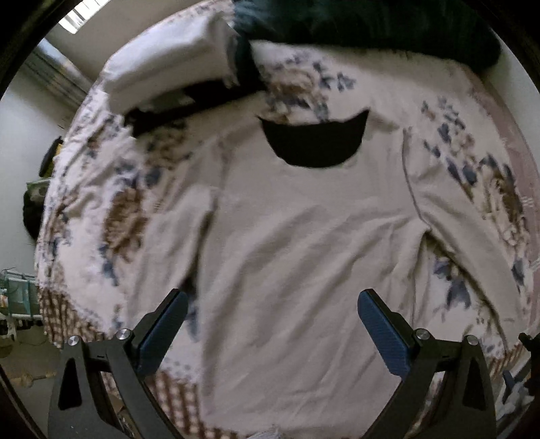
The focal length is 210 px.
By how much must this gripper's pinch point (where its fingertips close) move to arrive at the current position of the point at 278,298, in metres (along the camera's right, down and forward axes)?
(0.011, 0.055, 0.120)

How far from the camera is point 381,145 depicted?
276 mm

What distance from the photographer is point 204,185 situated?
11.94 inches

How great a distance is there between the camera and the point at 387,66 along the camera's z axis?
0.294m

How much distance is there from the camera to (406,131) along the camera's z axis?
0.888ft

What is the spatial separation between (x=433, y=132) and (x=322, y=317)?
36.1 cm

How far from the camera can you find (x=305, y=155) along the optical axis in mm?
288

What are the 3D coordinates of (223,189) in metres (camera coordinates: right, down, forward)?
(-0.069, -0.053, 0.297)

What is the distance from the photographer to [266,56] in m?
0.347

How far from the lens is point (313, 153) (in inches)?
11.28

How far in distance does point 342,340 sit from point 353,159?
0.249 m

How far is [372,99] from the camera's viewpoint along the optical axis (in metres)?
0.287

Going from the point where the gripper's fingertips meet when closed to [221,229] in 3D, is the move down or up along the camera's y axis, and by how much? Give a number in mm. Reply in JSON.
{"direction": "up", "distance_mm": 30}

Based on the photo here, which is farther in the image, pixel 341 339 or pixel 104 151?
pixel 104 151

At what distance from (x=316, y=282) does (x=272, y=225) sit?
0.093 m

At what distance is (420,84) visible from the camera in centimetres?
27.5

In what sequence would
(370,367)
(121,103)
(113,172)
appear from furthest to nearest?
1. (113,172)
2. (121,103)
3. (370,367)

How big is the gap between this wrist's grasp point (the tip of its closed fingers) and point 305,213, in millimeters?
157

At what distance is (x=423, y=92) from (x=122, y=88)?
1.873 ft

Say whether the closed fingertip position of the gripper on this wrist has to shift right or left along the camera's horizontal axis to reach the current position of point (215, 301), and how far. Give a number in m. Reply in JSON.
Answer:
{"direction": "left", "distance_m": 0.074}

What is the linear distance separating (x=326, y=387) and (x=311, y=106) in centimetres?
42.8

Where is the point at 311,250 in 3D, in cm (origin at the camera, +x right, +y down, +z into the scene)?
(5.1, 3.0, 26.0)

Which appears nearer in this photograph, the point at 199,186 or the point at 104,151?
the point at 199,186

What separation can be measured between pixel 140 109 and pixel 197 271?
12.03 inches

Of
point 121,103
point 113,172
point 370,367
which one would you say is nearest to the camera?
point 370,367

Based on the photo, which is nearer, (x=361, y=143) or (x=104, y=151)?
(x=361, y=143)

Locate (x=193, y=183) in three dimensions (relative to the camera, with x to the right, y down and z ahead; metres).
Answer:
(-0.121, -0.068, 0.308)
